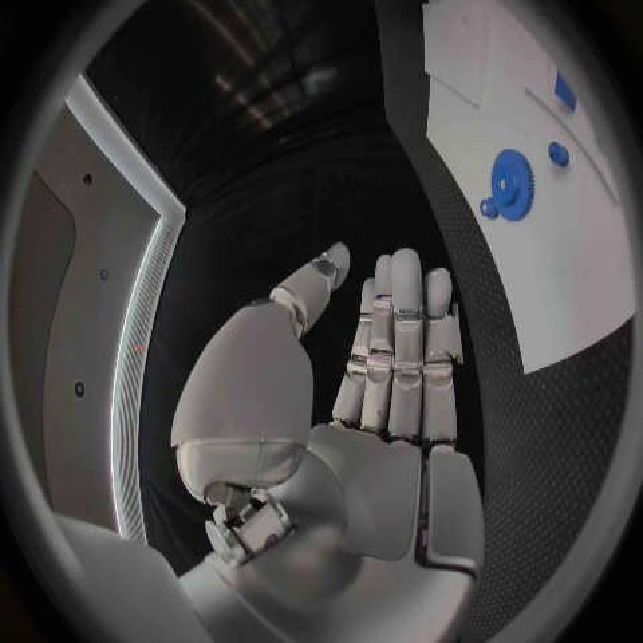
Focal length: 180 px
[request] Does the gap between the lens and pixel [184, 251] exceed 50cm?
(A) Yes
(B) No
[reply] (A)
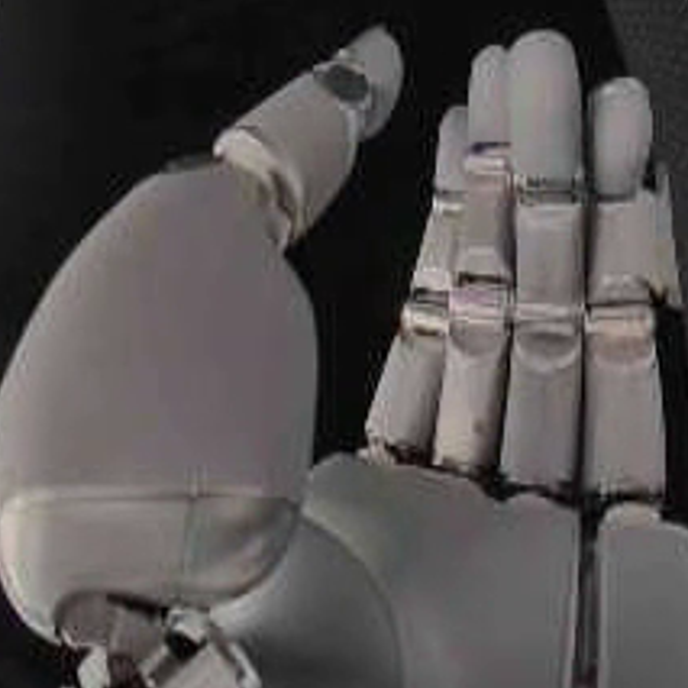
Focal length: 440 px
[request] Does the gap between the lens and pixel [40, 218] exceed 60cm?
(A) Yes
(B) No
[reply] (A)
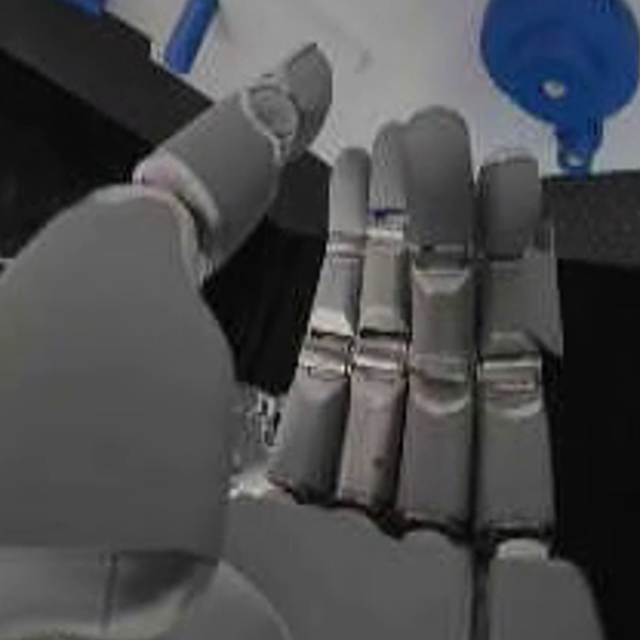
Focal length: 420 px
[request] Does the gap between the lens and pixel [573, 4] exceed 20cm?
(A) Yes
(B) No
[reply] (B)
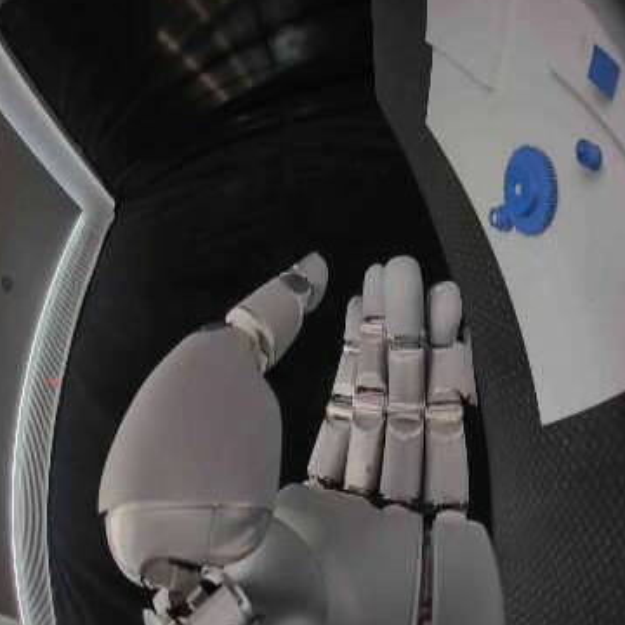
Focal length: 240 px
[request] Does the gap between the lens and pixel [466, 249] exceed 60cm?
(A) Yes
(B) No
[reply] (B)
